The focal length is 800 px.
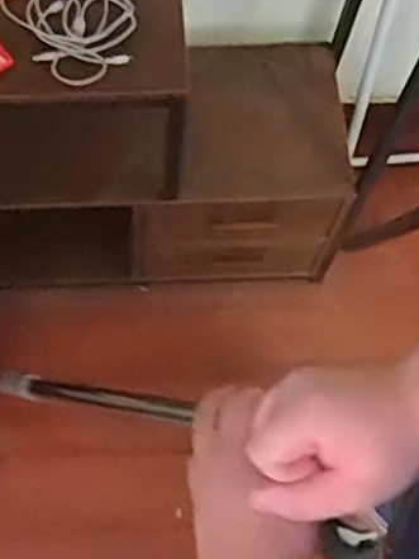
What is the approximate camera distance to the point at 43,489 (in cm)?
129.2

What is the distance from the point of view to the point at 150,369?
4.857 ft

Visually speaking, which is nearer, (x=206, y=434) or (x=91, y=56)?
(x=206, y=434)

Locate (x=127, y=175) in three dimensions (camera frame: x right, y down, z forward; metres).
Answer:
(-0.134, -0.169, 1.279)

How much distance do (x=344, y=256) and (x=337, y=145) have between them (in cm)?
31.0

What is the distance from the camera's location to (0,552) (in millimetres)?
1277

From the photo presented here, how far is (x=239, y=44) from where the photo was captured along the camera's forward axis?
1330mm

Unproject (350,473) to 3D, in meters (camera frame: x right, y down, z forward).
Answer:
(0.077, 0.107, 0.458)

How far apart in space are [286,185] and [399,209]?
0.49 m

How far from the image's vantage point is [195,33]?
1.31 metres

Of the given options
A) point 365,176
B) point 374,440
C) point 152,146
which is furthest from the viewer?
point 365,176

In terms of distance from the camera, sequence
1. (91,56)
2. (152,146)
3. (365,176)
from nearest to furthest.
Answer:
1. (91,56)
2. (152,146)
3. (365,176)

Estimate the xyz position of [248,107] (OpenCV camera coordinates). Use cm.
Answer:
(5.9, -26.1, 120.4)

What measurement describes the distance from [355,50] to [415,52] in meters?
0.11

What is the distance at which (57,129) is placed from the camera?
1234 mm

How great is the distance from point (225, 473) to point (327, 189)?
2.432ft

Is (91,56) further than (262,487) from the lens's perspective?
Yes

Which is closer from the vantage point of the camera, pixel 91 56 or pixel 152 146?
pixel 91 56

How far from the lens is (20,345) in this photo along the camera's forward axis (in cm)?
142.0

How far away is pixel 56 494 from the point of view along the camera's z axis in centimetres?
129.9

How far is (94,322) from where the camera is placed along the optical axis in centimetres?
144.8

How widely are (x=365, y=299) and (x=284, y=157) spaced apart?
16.72 inches

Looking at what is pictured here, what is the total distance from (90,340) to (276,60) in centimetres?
59.2
